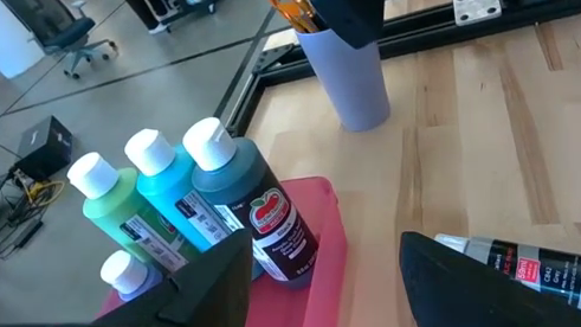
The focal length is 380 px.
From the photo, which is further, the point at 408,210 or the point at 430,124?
the point at 430,124

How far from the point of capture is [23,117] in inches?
158.13

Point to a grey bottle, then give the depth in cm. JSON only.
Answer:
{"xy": [525, 268], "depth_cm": 23.3}

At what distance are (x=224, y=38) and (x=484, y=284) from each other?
3484mm

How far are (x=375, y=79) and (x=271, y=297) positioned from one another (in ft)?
0.792

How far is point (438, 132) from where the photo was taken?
0.390m

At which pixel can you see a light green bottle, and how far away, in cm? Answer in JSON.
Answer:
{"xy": [121, 211], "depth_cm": 28.0}

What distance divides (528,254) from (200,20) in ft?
13.426

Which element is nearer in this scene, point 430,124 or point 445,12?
point 430,124

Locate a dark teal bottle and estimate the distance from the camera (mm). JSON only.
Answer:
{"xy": [253, 205], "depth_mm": 256}

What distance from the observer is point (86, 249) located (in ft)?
6.603

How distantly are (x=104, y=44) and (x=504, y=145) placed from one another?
4801 millimetres

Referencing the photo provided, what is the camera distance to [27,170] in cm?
275.7

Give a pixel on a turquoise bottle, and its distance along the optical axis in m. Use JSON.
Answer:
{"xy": [178, 205], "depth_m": 0.277}

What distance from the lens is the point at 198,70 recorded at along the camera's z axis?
3060 mm

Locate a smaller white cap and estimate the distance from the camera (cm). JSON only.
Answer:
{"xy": [127, 274], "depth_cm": 28.0}

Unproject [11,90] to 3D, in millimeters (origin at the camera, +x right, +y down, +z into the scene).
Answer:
(-3644, -947, 5008)

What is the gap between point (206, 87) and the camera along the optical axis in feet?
9.165

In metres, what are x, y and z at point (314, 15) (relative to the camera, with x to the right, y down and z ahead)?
(0.023, -0.141, 0.372)

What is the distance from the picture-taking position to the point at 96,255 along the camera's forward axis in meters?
1.947

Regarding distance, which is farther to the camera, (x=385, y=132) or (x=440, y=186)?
(x=385, y=132)

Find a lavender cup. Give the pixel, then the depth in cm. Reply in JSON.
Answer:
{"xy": [352, 75], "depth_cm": 38.7}

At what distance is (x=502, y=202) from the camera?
0.307 m
